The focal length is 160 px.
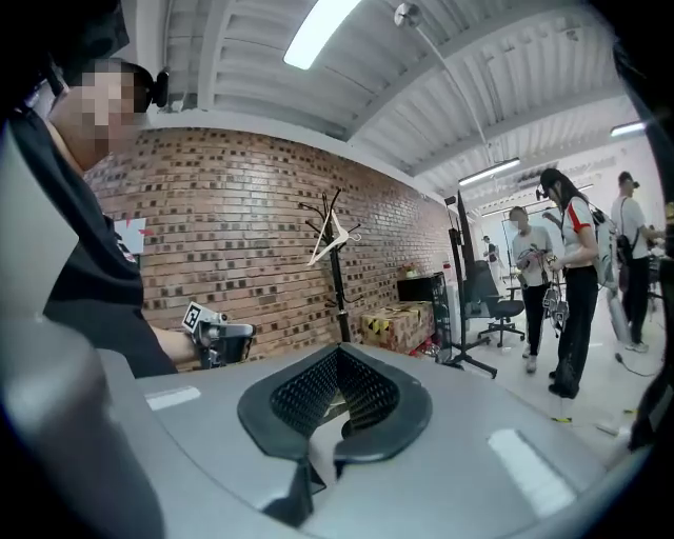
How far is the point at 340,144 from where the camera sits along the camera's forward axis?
1420mm

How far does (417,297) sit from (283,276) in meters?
1.228

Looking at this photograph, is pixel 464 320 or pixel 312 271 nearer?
pixel 312 271

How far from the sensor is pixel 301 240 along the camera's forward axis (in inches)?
43.04

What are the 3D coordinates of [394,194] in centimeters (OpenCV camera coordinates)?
(67.3, -91.4, 180.3)

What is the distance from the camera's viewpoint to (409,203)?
6.468 feet

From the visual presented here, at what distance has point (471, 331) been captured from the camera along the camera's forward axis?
5.674 ft

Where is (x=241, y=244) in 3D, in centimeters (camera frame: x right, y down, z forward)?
(-59.5, -14.2, 86.9)

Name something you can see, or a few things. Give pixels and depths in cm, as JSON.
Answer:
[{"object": "rack", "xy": [338, 290], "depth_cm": 90.2}]

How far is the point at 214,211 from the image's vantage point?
30.86 inches

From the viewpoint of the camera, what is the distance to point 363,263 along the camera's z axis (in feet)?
4.559

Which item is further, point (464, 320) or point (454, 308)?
point (454, 308)

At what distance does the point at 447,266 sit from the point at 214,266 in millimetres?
2308

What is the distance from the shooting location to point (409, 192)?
2.028 meters

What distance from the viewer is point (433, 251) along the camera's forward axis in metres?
2.212

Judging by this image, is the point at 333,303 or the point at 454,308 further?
the point at 454,308

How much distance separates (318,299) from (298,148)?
1.252m

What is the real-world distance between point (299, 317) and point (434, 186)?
3463 mm
